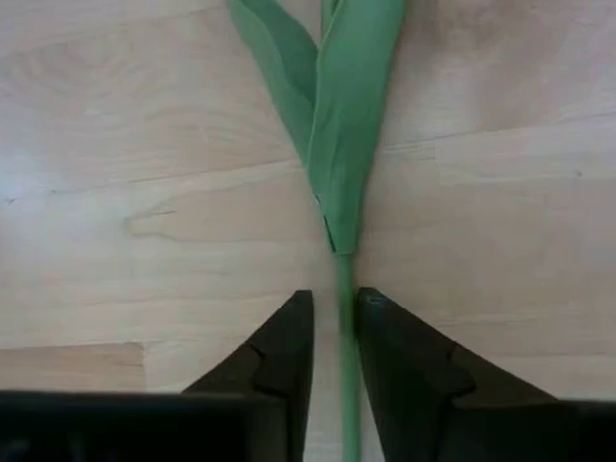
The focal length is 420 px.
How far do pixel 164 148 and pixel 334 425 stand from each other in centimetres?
8.7

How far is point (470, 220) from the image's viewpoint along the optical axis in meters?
0.101

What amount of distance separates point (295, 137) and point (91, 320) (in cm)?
7.9

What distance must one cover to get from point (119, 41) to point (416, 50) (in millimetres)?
82

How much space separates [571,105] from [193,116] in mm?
93

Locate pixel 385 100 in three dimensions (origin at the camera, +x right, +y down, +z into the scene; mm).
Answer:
(18, -31, 100)

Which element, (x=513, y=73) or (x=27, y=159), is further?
(x=27, y=159)

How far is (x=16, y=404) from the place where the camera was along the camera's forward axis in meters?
0.034

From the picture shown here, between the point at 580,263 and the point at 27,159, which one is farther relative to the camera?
the point at 27,159

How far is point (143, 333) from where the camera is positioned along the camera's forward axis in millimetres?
115

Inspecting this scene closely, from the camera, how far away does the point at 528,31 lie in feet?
0.325

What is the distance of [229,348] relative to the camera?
111 mm

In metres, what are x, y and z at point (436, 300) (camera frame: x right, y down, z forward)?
(0.031, 0.017, 0.103)

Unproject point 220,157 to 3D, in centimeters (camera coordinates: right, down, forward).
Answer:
(-2.4, -2.0, 11.1)

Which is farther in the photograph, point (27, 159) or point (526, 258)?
point (27, 159)

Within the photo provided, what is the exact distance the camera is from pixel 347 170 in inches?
3.94

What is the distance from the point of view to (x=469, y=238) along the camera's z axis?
0.333ft

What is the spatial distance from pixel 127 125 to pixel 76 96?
0.019 metres

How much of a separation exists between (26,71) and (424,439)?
0.143 m

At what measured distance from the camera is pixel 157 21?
114 mm

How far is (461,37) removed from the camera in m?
0.101
